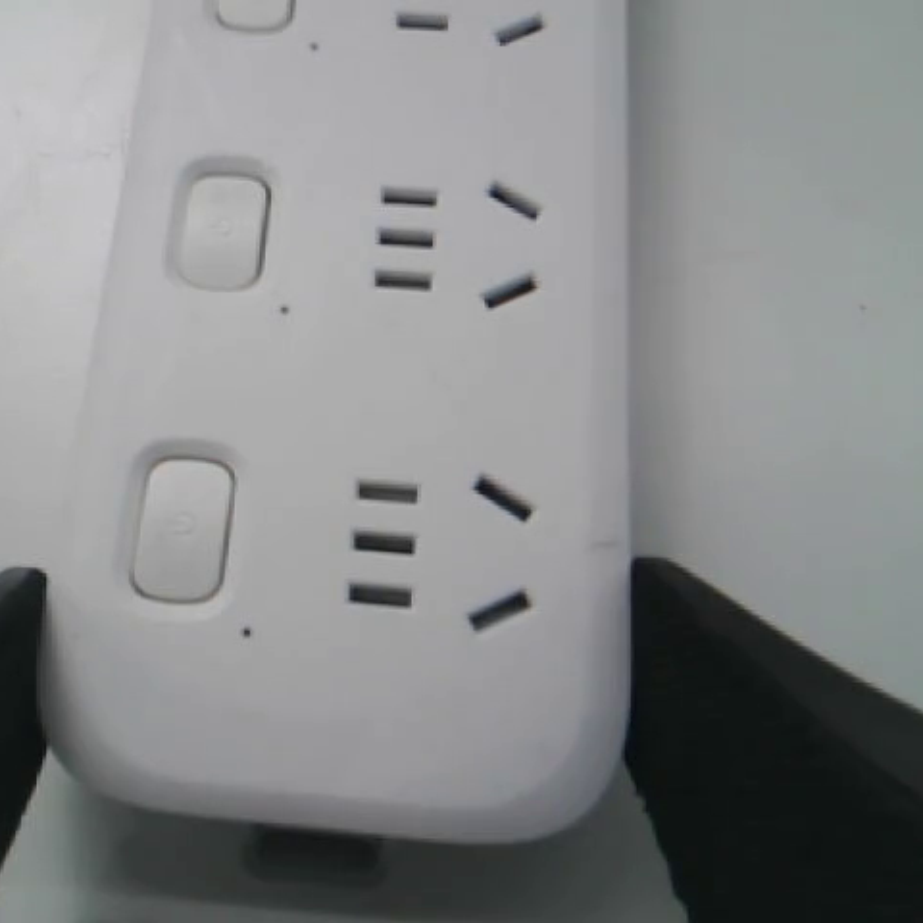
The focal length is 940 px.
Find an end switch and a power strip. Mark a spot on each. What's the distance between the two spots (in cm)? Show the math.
End switch: pixel (185, 525), depth ≈ 10.8 cm
Power strip: pixel (349, 385), depth ≈ 11.1 cm
Difference across the image ≈ 2.5 cm
Depth difference = 11.1 − 10.8 = 0.3 cm
Straight-line distance = √(difference across the image² + depth difference²) = √(2.5² + 0.3²) = 2.5 cm
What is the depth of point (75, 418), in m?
0.148
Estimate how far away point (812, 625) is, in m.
0.138
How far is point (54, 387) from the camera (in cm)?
15.0
